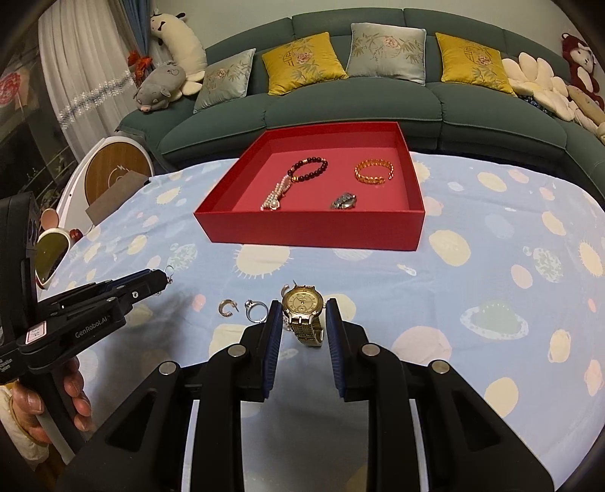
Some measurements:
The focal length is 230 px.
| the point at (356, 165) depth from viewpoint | 33.4 cm |
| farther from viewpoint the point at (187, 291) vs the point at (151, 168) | The point at (151, 168) |
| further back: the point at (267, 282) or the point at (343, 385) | The point at (267, 282) |
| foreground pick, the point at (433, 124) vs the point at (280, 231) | The point at (280, 231) |
